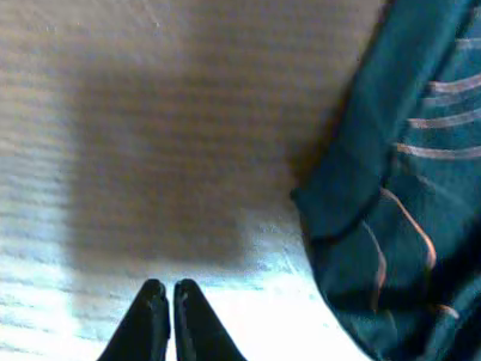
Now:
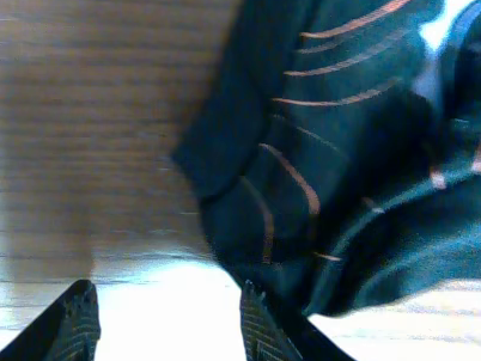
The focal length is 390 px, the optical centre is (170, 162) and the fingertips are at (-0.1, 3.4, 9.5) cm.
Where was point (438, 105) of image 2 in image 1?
out of view
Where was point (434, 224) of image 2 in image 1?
out of view
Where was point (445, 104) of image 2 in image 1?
out of view
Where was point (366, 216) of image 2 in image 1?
out of view
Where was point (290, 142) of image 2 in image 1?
[410, 191]
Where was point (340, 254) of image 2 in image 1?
[460, 310]
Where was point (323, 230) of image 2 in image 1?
[441, 283]
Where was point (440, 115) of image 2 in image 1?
out of view
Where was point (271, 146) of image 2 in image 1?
[390, 192]
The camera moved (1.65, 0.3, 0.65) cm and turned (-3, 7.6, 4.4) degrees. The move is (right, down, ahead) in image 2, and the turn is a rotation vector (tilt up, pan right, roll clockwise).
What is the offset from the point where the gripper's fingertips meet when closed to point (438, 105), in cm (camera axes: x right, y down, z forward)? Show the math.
Same point in image 1: out of view, so can't triangulate
Estimated depth ~ 9.7 cm
Right of the camera = (x - centre x) * depth / focal length = (438 - 170) * 9.7 / 390 = 6.7 cm
Down from the camera = (y - centre y) * depth / focal length = (105 - 162) * 9.7 / 390 = -1.4 cm
Offset = (right, down, depth) - fingertips = (6.7, -1.4, 9.7) - (-0.1, 3.4, 9.5) = (6.8, -4.8, 0.2) cm
If I closed now, would that point be between the fingertips? no
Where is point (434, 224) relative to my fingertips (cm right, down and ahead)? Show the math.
Same point in image 1: out of view, so can't triangulate
Estimated depth ~ 9.5 cm
Right of the camera = (x - centre x) * depth / focal length = (434 - 170) * 9.5 / 390 = 6.4 cm
Down from the camera = (y - centre y) * depth / focal length = (224 - 162) * 9.5 / 390 = 1.5 cm
Offset = (right, down, depth) - fingertips = (6.4, 1.5, 9.5) - (-0.1, 3.4, 9.5) = (6.5, -1.9, 0.0) cm
If I closed now, would that point be between the fingertips? no
